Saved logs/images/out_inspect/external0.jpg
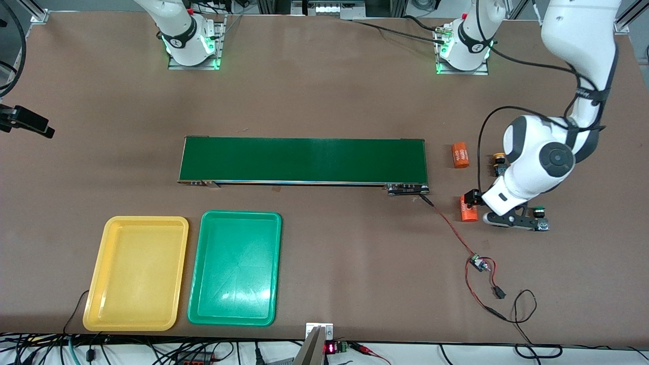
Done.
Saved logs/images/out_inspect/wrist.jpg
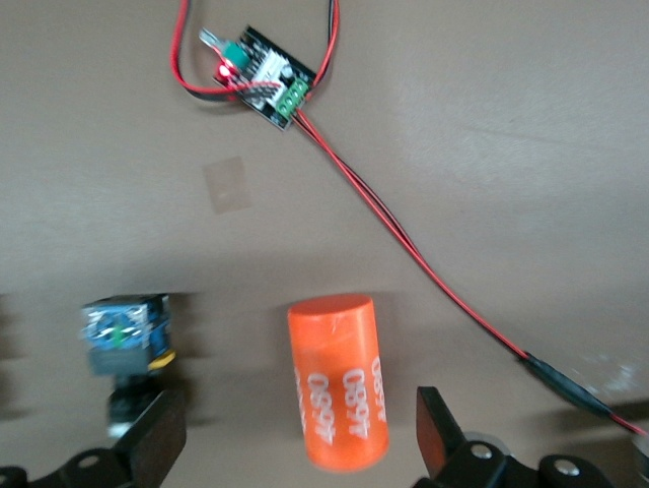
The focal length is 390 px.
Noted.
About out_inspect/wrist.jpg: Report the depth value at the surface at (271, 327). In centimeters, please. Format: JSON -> {"value_cm": 23.4}
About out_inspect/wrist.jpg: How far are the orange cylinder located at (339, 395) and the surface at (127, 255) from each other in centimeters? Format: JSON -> {"value_cm": 14.8}
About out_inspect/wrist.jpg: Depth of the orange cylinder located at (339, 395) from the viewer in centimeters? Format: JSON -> {"value_cm": 18.9}
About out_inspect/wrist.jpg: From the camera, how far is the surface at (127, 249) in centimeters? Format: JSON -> {"value_cm": 23.2}
